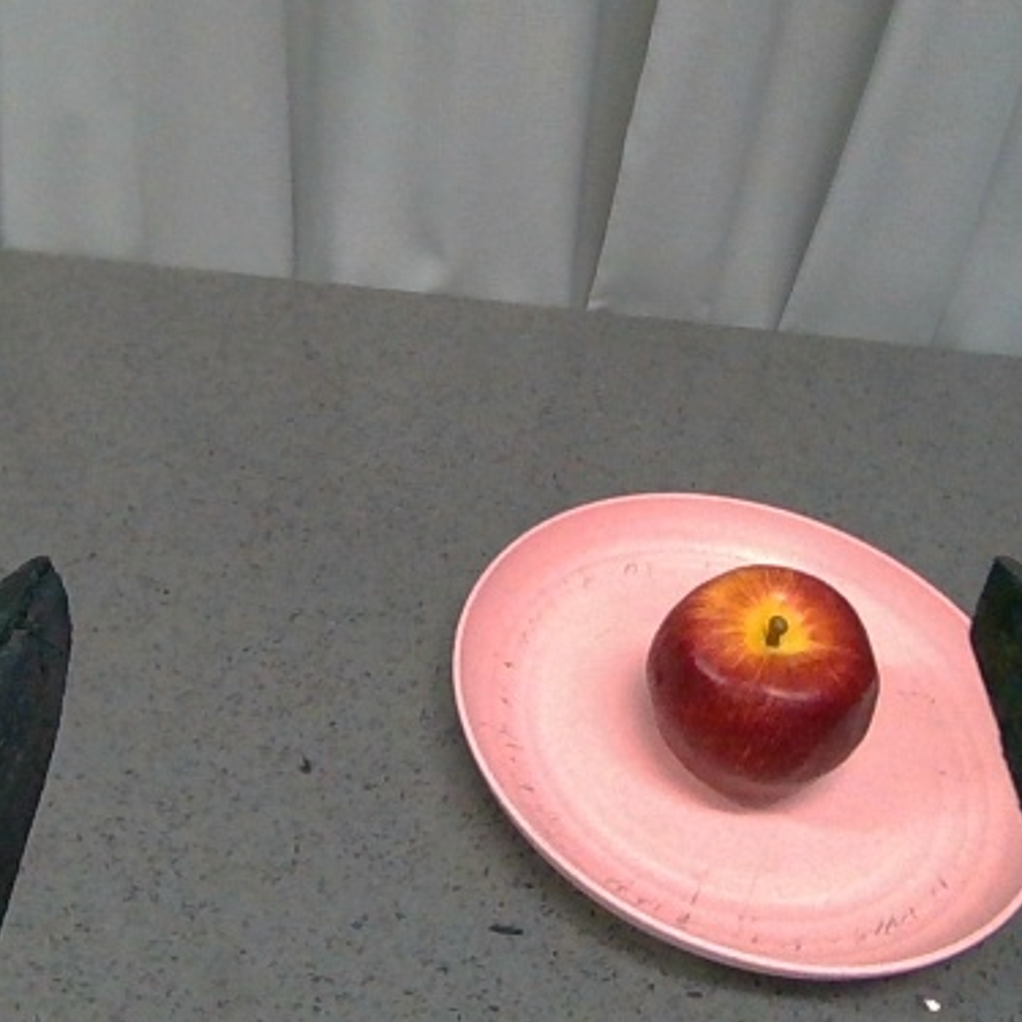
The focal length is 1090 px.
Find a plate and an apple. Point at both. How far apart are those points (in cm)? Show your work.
Plate: at (881, 870), depth ≈ 38.8 cm
Apple: at (759, 663), depth ≈ 37.8 cm
Offset in the image plane ≈ 9.1 cm
Depth offset = 38.8 - 37.8 = 1.0 cm
Total distance = √(offset in the image plane² + depth offset²) = √(9.1² + 1.0²) = 9.2 cm
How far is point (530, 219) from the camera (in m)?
0.699
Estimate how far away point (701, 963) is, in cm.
36.2
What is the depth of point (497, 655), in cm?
45.1
